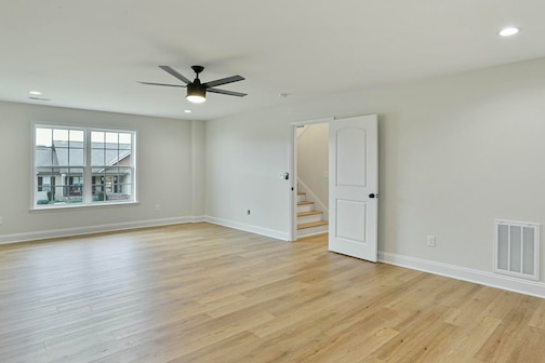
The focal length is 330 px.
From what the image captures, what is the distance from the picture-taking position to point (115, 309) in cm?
329

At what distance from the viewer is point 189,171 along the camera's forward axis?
817cm

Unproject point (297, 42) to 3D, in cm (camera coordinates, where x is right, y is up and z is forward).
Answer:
(24, 129, 298)

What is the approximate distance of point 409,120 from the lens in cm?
423

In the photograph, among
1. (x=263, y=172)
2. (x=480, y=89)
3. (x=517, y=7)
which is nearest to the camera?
(x=517, y=7)

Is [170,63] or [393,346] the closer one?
[393,346]

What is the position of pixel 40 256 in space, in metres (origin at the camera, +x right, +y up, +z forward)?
(-3.41, -1.10, 5.19)

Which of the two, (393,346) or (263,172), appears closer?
(393,346)

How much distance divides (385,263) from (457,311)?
1544mm

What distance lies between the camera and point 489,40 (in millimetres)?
2767

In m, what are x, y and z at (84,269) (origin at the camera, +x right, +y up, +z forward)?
(-2.43, -1.14, 4.53)

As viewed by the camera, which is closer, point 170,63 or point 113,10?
point 113,10

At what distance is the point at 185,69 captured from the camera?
388 centimetres

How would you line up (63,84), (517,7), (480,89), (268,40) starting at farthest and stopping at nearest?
(63,84) > (480,89) > (268,40) > (517,7)

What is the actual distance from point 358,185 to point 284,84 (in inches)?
70.1

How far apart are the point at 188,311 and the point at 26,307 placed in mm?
1561

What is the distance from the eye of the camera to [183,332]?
2797 mm

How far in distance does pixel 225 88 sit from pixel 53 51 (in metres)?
2.11

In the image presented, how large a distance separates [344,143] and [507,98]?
7.03 feet

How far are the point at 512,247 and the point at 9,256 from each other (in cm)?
671

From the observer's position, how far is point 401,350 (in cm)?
241

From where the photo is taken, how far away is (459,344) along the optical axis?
8.07 feet

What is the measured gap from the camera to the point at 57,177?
21.9 ft
